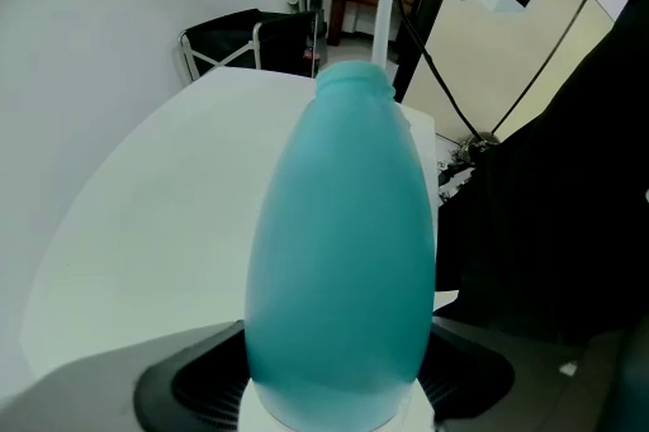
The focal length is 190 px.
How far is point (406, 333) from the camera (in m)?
0.069
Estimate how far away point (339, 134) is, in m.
0.069
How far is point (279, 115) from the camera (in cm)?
30.8
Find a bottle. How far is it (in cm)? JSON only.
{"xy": [340, 288], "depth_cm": 6.5}
